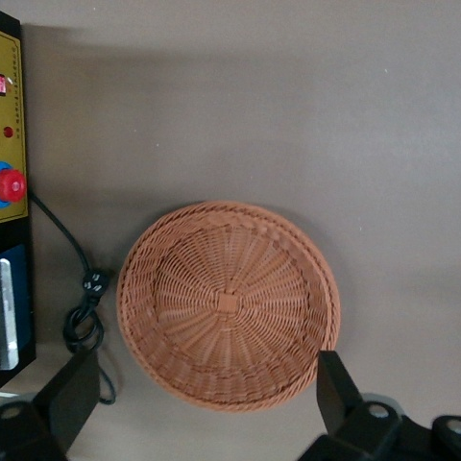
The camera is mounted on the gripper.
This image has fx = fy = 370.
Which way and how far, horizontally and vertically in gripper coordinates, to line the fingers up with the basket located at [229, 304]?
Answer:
right by 0.001m, down by 0.102m
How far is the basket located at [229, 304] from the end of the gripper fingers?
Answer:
0.357m
